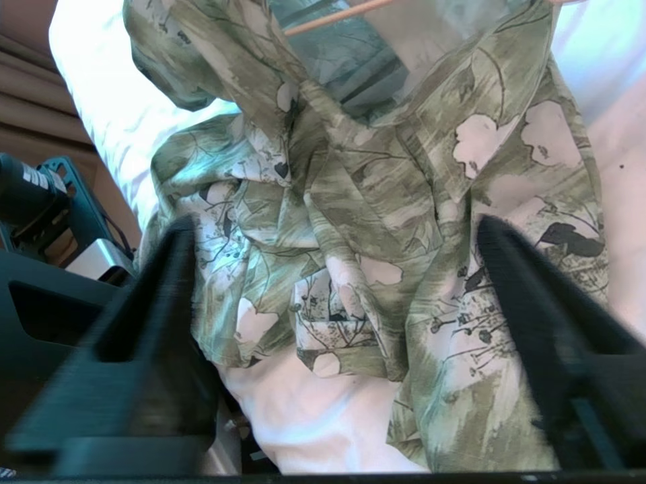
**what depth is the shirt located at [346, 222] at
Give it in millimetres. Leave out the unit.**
336

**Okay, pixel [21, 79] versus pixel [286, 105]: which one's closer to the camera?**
pixel [286, 105]

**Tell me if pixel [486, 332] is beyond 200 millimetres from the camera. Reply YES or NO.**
YES.

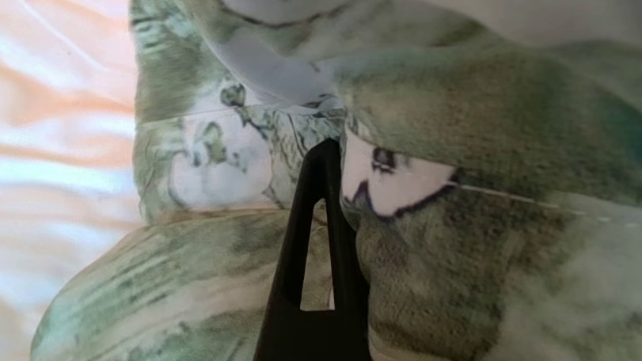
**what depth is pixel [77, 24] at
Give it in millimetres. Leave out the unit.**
329

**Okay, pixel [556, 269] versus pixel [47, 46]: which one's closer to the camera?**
pixel [556, 269]

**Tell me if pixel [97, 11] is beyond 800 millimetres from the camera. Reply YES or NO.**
NO.

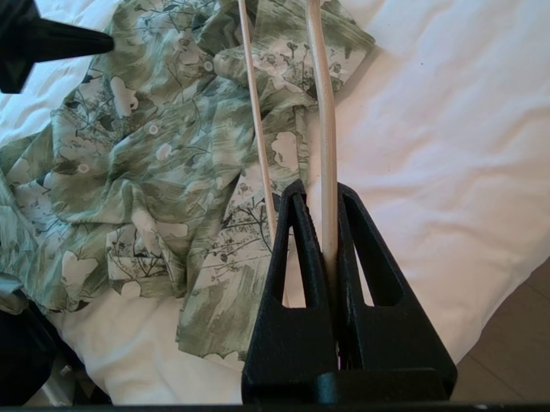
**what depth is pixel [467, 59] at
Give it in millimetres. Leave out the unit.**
337

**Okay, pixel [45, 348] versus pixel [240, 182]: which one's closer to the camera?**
pixel [240, 182]

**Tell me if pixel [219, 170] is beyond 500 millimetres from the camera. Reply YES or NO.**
NO.

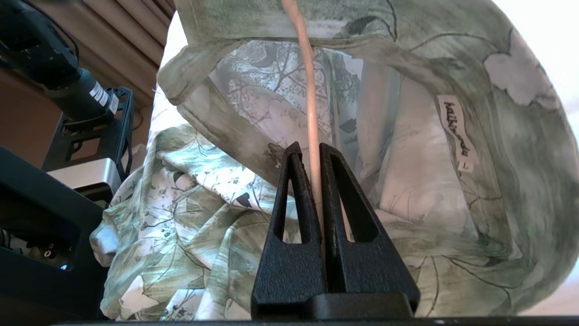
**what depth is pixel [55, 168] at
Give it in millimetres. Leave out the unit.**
517

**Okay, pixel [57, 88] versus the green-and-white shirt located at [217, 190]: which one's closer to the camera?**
green-and-white shirt located at [217, 190]

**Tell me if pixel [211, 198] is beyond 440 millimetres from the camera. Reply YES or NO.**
NO.

